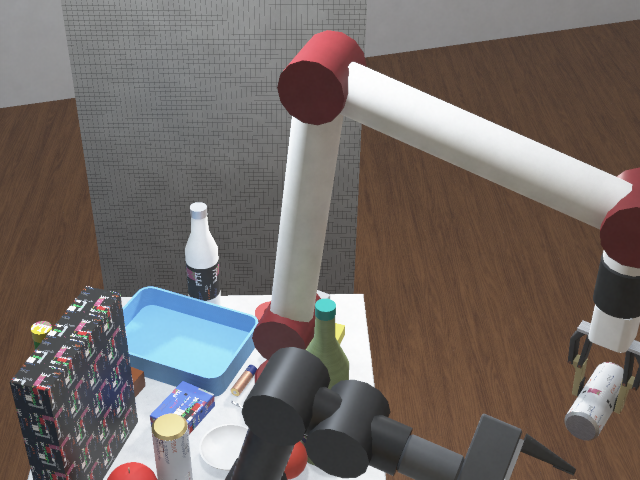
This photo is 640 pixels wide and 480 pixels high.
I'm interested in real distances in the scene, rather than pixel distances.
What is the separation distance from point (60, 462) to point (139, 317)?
0.485 m

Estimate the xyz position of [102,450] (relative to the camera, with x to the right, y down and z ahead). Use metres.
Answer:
(-0.333, 0.323, 1.461)

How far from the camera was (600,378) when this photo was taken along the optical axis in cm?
143.9

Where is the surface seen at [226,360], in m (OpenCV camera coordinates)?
(-0.167, 0.215, 1.701)

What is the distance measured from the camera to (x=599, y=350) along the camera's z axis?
3.078m

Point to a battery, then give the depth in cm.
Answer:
(243, 380), 164.0 cm

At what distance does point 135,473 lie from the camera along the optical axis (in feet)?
4.602

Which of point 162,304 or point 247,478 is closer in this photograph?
point 247,478

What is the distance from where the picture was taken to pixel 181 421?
140.4 cm

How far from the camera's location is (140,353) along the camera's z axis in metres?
1.712

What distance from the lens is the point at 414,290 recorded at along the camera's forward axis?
10.873 feet

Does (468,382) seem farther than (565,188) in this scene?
Yes

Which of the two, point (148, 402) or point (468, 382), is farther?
point (468, 382)

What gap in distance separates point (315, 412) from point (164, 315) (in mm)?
762

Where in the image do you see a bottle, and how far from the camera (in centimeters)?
(202, 258), 172.0 centimeters

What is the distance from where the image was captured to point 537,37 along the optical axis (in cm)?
506.9

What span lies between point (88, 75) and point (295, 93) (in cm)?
77.8

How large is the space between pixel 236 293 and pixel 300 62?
1.078m

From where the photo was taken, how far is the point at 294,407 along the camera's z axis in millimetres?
1065
